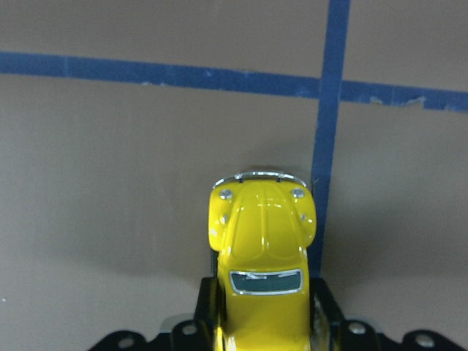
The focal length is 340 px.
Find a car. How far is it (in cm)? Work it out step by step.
Position in the image: (261, 234)
Endpoints: (216, 261), (308, 261)
Apparent size = 308 - 216 = 92 px
Physical size ~ 3.8 cm
Distance from the camera = focal length * physical size / apparent size = 340 * 3.8 / 92 = 14.0 cm
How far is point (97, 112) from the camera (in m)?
0.16
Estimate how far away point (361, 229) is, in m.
0.17
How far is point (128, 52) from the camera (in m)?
0.15
